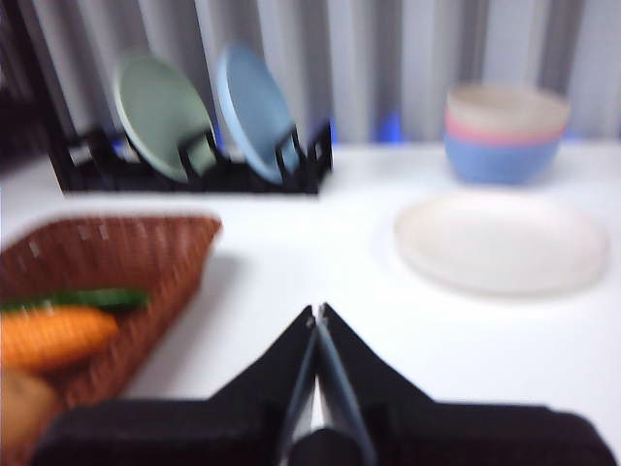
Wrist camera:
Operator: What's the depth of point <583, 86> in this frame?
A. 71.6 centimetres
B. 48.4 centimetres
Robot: A.
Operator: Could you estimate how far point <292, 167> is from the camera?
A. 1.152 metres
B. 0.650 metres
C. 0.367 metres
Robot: B.
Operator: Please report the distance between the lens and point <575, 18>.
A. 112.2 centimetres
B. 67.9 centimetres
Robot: B.
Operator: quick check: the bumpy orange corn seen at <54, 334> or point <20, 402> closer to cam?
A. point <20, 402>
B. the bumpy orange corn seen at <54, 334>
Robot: A.
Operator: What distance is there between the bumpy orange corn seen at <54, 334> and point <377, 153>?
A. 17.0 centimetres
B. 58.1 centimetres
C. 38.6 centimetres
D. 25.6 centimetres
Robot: B.
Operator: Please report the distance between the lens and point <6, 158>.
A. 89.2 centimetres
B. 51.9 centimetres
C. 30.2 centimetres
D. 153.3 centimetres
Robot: A.
